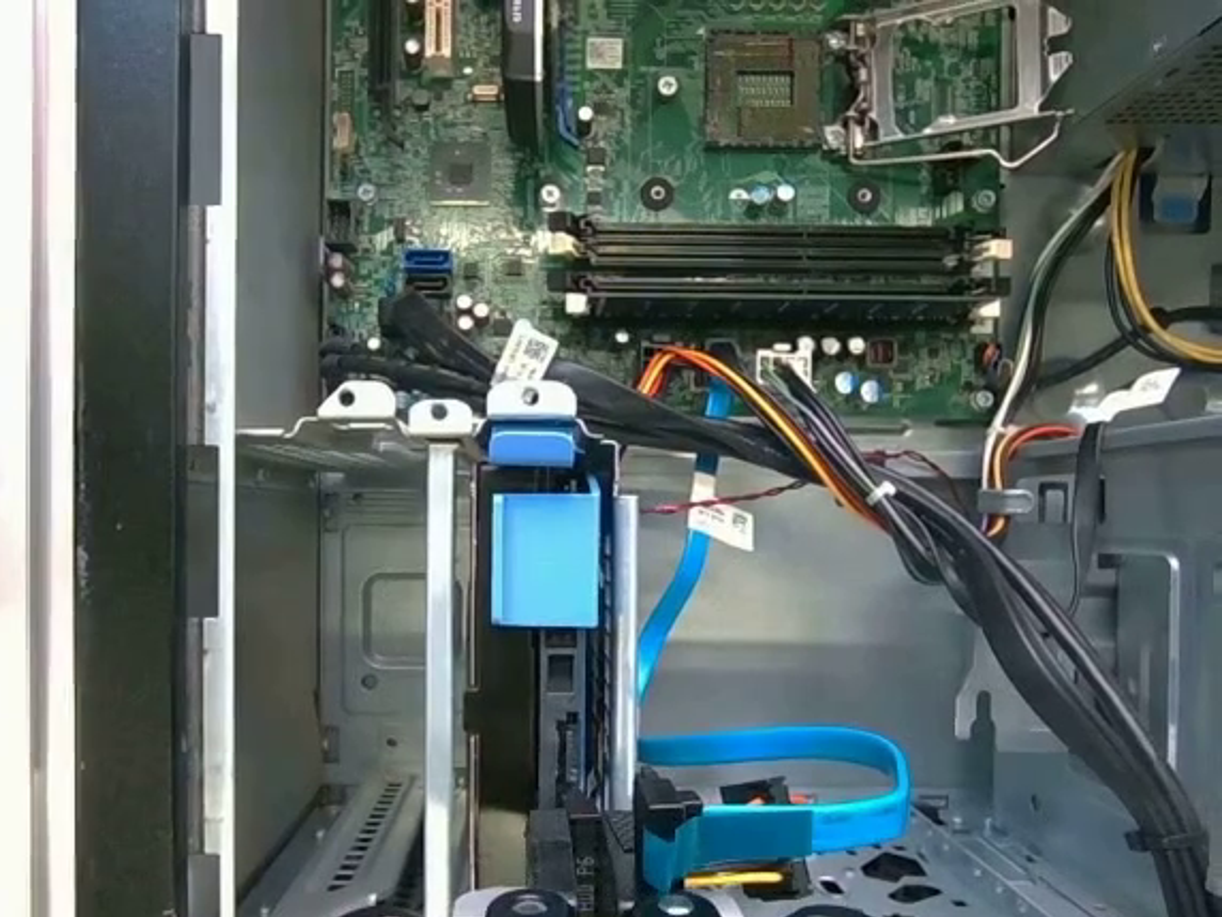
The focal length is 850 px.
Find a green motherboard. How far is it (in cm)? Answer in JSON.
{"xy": [688, 107], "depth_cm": 30.5}
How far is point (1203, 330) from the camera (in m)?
0.313
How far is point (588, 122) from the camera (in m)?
0.297
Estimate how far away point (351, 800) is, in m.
0.281
